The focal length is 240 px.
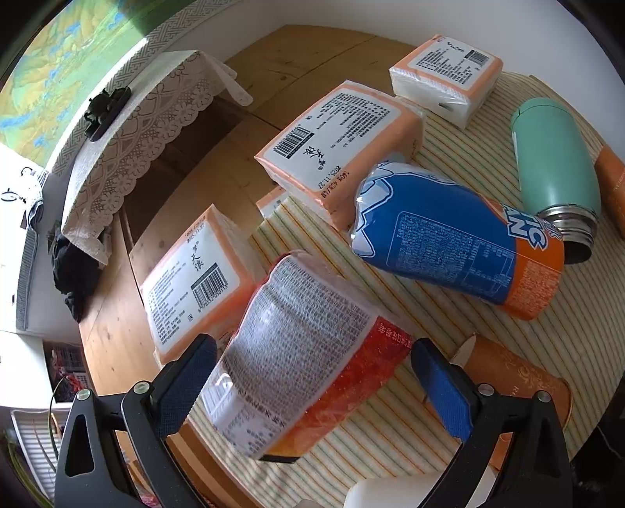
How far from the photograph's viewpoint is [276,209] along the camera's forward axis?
20.9 cm

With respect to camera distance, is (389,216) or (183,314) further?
(183,314)

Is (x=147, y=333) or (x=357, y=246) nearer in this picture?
(x=357, y=246)

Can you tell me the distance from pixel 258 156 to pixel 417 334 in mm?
179

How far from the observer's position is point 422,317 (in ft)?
0.51

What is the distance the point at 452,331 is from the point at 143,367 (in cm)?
86.7

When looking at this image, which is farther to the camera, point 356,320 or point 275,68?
point 275,68

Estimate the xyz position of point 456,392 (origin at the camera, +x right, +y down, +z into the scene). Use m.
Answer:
(0.051, 0.045, 0.066)

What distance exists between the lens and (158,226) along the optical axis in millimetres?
712

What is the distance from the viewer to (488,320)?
0.454 ft

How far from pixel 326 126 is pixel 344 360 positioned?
0.514 feet

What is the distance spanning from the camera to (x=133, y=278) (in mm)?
702

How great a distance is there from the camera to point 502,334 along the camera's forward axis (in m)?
0.13

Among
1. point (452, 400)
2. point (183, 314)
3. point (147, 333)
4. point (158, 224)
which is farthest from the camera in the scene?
point (158, 224)

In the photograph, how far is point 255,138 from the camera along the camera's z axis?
0.67 metres

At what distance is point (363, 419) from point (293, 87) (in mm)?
940

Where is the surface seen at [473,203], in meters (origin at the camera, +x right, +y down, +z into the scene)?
(0.082, -0.032, 0.102)

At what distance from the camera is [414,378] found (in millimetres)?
145

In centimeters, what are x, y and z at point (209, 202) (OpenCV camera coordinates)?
(-31.2, -19.1, 65.4)

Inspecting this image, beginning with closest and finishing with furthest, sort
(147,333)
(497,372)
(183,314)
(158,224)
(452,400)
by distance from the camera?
(452,400)
(497,372)
(183,314)
(147,333)
(158,224)

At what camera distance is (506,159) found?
0.508 feet

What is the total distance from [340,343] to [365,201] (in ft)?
0.23

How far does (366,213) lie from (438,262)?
0.04 meters
